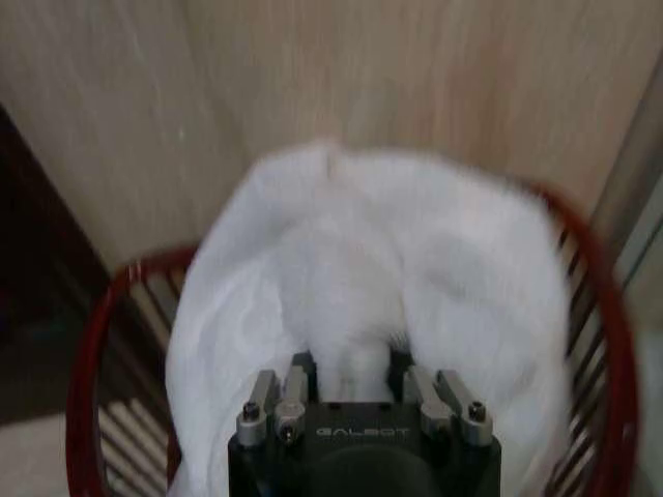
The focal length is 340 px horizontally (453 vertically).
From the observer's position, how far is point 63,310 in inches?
11.41

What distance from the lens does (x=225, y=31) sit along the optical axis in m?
0.209

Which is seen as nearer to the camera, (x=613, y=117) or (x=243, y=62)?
(x=243, y=62)

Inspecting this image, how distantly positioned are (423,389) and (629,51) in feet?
0.831

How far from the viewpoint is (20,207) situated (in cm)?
24.7

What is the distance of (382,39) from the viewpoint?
0.221m

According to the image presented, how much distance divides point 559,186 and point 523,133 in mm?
66

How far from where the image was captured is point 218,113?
0.235 meters

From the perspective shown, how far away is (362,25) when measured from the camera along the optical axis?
215 mm

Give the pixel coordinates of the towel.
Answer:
(362, 260)

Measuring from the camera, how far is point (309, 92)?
0.768ft

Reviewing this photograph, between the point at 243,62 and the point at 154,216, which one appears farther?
the point at 154,216

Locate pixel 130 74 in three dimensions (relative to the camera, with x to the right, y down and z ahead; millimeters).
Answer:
(-133, -86, 216)

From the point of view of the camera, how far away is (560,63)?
241 mm

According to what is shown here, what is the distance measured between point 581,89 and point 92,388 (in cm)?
40.9

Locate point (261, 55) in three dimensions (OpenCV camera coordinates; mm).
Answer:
(-48, -96, 218)

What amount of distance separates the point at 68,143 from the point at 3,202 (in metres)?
0.059
